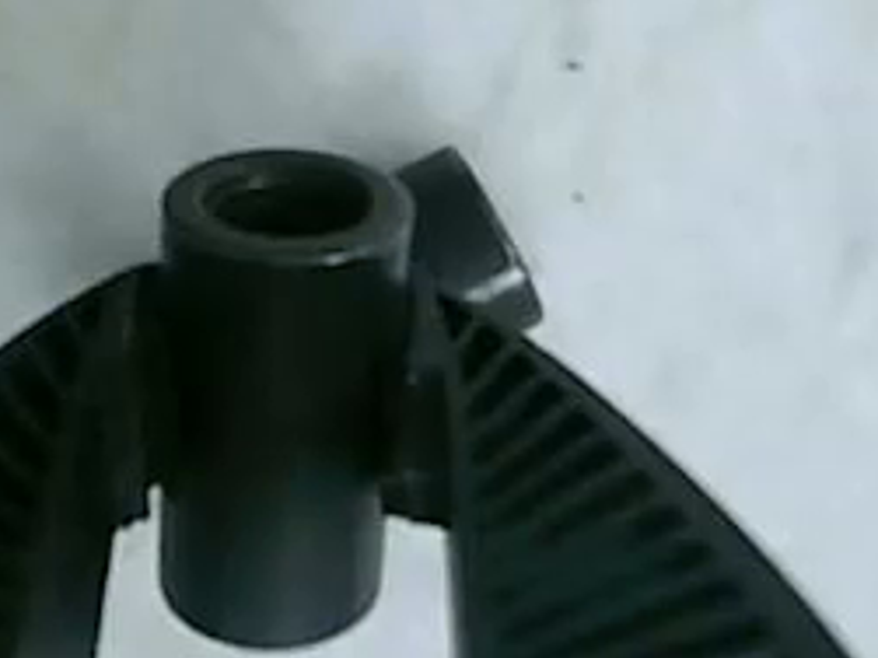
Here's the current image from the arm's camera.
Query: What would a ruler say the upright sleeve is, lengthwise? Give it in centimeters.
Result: about 4.0 cm
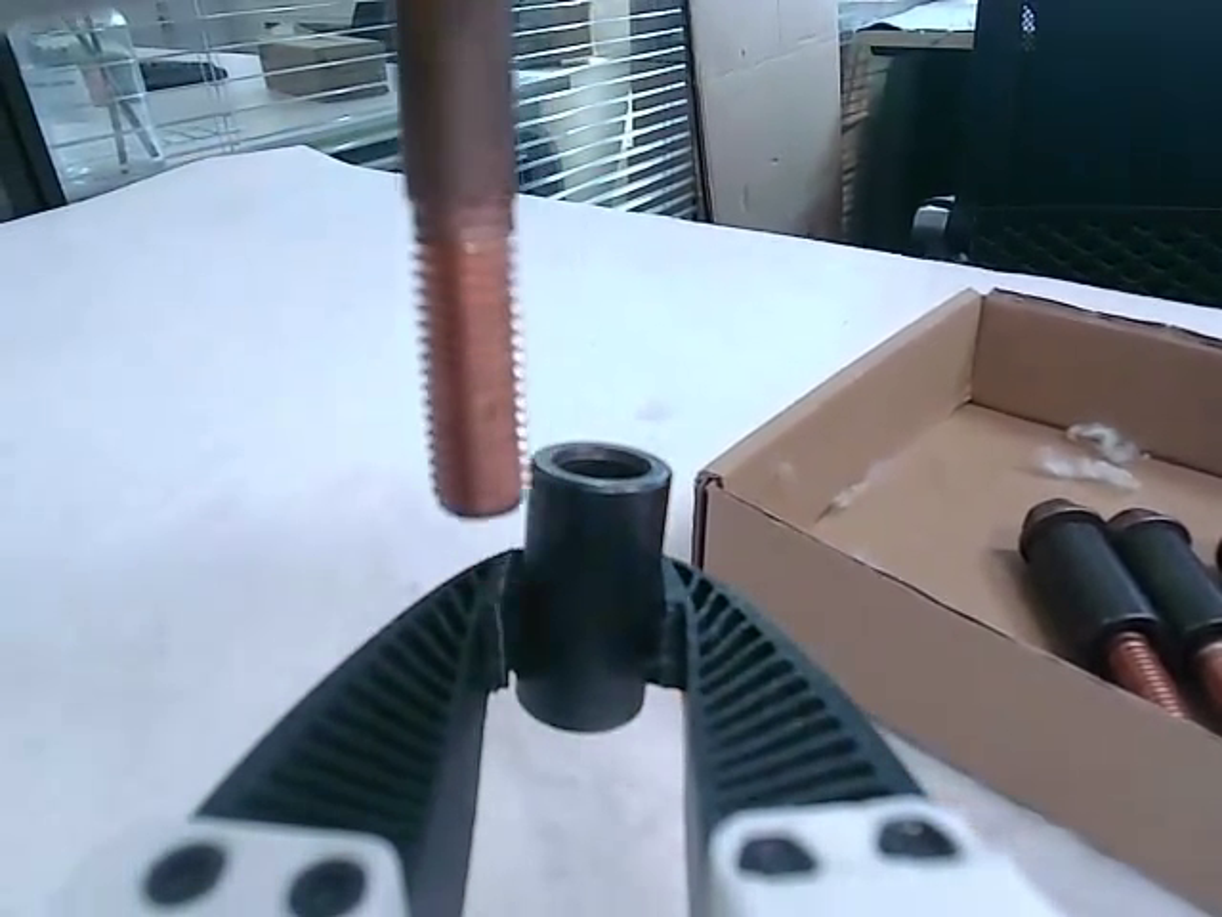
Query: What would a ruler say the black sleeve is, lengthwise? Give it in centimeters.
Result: about 4.2 cm
